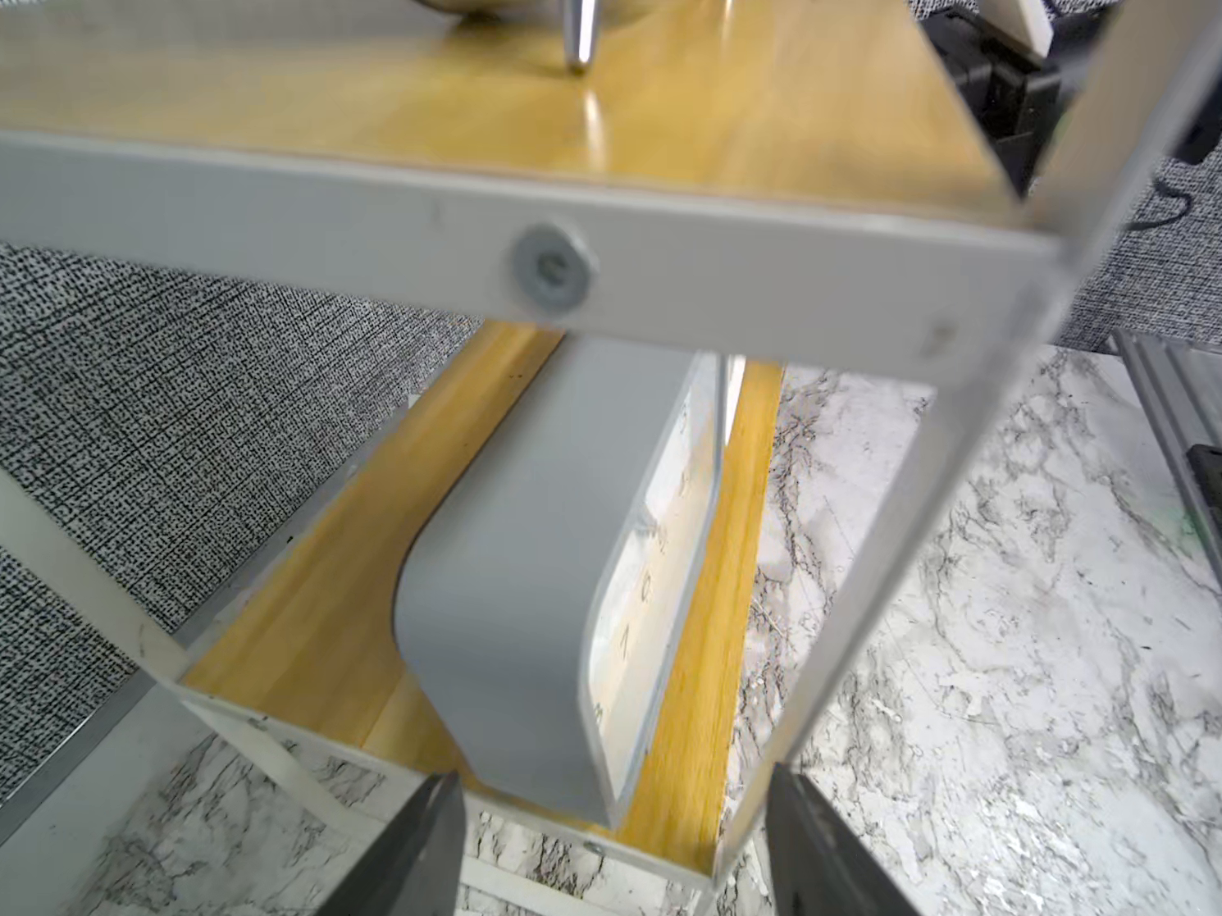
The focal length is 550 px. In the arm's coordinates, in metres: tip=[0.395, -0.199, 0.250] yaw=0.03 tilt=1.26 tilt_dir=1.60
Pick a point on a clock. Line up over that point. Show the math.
Clock: pixel (526, 582)
Going straight down, the gripper lands: below the picture
Error right in the picture ≈ -0.015 m
Error up in the picture ≈ 0.029 m
Picture right, in the arm's axes = (cos(yaw), sin(yaw)) = (cos(0.03), sin(0.03)) = (1.000, 0.030)
Picture up, in the arm's axes = (-sin(yaw), cos(yaw)) = (-0.030, 1.000)
Move = error right × picture right + error up × picture up = -0.015 × (1.000, 0.030) + 0.029 × (-0.030, 1.000) = (-0.016, 0.029) m
Goal = tip + move = (0.395, -0.199) + (-0.016, 0.029) = (0.379, -0.170) m
Length of the move = √((-0.016)² + 0.029²) = 0.033 m
Already lined up (within 0.02 m)? 0.033 ≥ 0.02, so no
